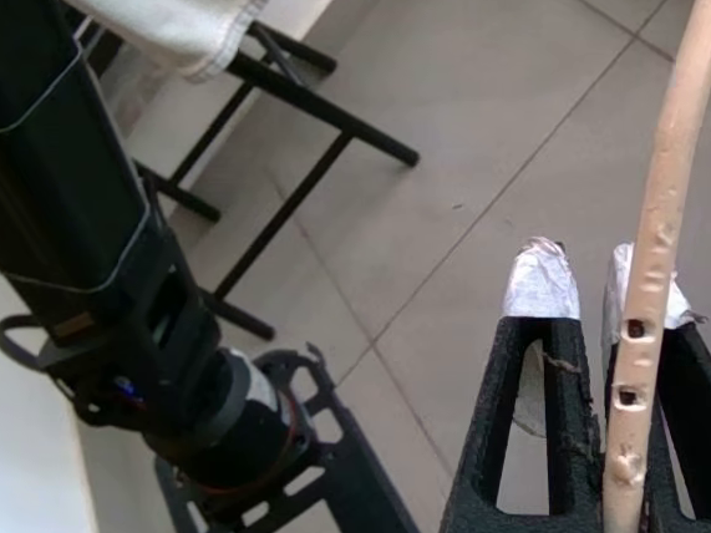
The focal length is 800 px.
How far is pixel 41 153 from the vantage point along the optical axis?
0.433m

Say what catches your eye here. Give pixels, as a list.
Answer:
- hanger (679, 122)

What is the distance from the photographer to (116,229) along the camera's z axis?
483 mm

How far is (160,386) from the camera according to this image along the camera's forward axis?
53.6 cm

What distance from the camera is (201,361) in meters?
0.558

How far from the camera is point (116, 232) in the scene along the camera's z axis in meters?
0.483

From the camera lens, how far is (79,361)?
0.524 meters
